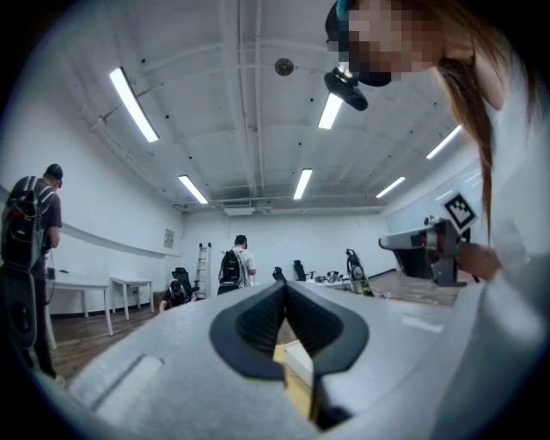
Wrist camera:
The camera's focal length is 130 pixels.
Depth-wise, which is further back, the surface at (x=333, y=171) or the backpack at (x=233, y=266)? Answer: surface at (x=333, y=171)
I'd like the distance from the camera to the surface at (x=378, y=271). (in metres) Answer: 3.888
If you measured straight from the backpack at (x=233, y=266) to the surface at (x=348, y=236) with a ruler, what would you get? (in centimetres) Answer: 411.5
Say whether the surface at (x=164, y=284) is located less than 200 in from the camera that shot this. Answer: Yes.
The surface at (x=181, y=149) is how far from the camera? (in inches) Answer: 81.7
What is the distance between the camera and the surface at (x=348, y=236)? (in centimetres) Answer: 425.7
